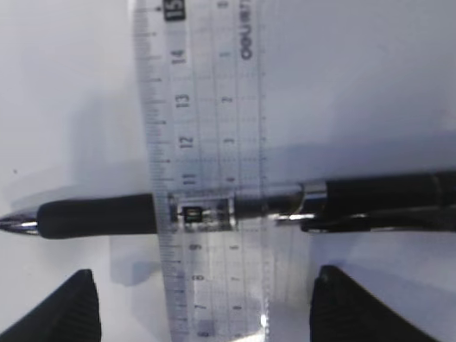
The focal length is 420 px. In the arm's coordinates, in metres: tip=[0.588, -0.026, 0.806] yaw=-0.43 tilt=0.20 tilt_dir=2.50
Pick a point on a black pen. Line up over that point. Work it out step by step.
Black pen: at (100, 216)
Where the gripper would land: (202, 279)
Gap right in the image ≈ -0.029 m
Gap up in the image ≈ 0.018 m
Image right, in the arm's axes = (cos(yaw), sin(yaw)) = (cos(-0.43), sin(-0.43)) = (0.909, -0.417)
Image up, in the arm's axes = (-sin(yaw), cos(yaw)) = (0.417, 0.909)
Move = gap right × image right + gap up × image up = -0.029 × (0.909, -0.417) + 0.018 × (0.417, 0.909) = (-0.019, 0.028) m
Goal = tip + move = (0.588, -0.026) + (-0.019, 0.028) = (0.569, 0.002) m
Length of the move = √((-0.019)² + 0.028²) = 0.034 m
Lined up before the move (within 0.02 m)? 0.034 ≥ 0.02, so no
